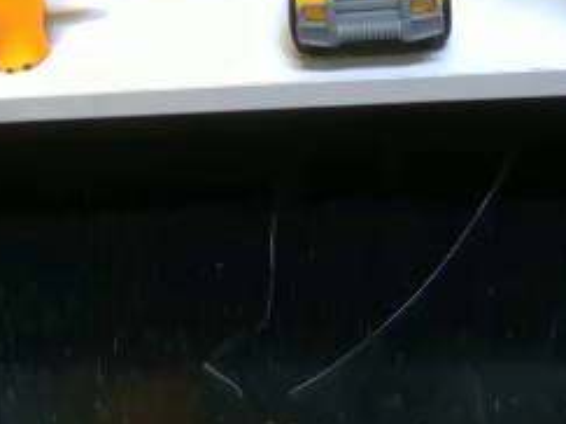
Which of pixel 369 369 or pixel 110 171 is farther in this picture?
pixel 110 171

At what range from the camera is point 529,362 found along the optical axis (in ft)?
0.937

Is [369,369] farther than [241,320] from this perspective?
No

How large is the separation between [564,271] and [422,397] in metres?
0.091

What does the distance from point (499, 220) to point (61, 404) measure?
0.208m

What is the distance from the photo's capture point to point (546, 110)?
42.2 cm

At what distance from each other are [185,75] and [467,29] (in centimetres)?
12.1

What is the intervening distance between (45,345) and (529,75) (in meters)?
0.227

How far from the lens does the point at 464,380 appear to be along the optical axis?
0.932 feet

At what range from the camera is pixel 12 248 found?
0.386 metres

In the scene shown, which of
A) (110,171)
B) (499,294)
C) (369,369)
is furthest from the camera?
(110,171)

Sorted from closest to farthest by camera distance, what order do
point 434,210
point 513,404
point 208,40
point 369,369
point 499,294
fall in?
point 513,404 < point 369,369 < point 499,294 < point 208,40 < point 434,210

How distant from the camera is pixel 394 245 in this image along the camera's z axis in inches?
13.75

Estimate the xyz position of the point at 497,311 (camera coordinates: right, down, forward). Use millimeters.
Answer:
(88, 40, 309)

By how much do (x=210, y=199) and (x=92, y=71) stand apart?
0.099 m

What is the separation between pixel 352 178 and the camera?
0.396 meters

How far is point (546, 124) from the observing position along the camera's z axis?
0.409 meters

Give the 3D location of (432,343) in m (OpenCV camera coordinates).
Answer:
(0.059, 0.052, 0.300)

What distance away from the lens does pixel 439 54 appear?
0.300 meters

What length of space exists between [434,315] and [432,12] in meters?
0.123

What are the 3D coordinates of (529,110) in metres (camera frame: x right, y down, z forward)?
(0.142, -0.058, 0.424)

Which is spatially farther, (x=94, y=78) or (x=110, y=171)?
(x=110, y=171)

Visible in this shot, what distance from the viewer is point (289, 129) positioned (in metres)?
0.441
